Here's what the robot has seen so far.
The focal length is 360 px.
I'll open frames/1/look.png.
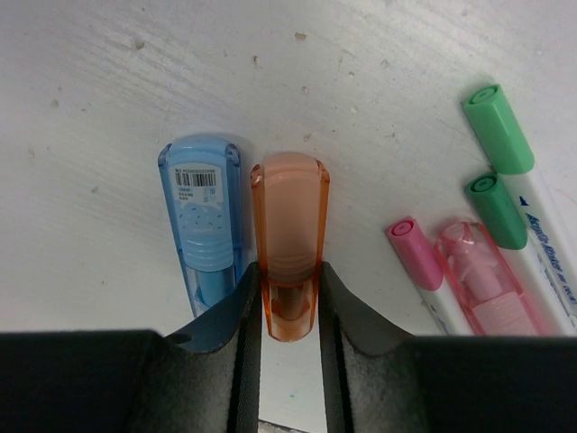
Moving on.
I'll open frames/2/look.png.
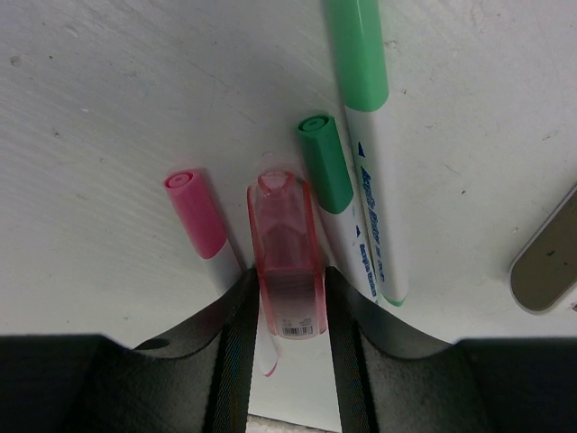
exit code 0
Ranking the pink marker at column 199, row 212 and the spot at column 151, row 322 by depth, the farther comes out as the spot at column 151, row 322.
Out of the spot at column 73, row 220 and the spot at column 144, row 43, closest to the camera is the spot at column 144, row 43.
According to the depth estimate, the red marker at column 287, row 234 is 0.12 m from the camera.
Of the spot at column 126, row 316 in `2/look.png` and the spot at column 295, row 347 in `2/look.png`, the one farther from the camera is the spot at column 295, row 347 in `2/look.png`.
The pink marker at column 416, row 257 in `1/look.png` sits 0.14 m from the camera.
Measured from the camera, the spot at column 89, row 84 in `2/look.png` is 0.10 m away.
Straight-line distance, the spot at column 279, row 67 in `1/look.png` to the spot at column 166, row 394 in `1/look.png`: 0.10 m.
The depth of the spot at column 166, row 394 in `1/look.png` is 0.04 m.
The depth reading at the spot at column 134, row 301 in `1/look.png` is 0.16 m.
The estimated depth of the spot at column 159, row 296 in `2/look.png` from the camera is 0.15 m.
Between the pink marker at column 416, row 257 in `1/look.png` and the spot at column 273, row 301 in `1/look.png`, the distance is 0.06 m.
